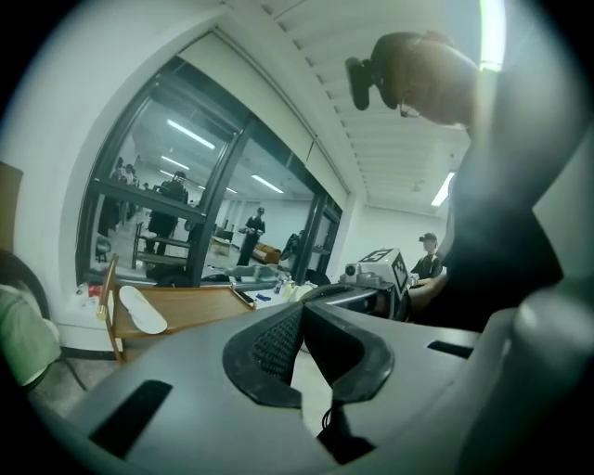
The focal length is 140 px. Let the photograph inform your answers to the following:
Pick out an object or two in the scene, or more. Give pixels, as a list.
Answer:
- slipper [142,310]

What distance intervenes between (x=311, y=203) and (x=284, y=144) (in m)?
1.213

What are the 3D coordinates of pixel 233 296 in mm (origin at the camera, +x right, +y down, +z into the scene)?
(-388, 353, 746)

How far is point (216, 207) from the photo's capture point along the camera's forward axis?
39.72 inches

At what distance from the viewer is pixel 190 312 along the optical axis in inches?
18.63

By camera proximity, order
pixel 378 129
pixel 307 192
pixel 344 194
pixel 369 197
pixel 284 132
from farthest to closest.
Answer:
pixel 369 197 → pixel 344 194 → pixel 307 192 → pixel 378 129 → pixel 284 132

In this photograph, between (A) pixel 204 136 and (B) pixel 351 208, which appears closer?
(A) pixel 204 136

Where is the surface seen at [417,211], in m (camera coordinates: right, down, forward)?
(3.006, -0.657, 2.931)

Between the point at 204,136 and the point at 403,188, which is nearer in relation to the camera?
the point at 204,136

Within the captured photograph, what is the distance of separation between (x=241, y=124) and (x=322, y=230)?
232.8 cm

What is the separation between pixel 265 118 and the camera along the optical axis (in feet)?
3.603

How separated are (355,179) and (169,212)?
310.7 centimetres

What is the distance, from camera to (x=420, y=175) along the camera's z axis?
199.1 centimetres

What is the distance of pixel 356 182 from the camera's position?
2.848 metres

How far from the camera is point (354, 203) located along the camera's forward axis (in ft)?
10.097

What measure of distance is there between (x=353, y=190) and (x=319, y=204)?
46.64 inches

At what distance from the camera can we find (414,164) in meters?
1.842

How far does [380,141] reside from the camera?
1.736 m
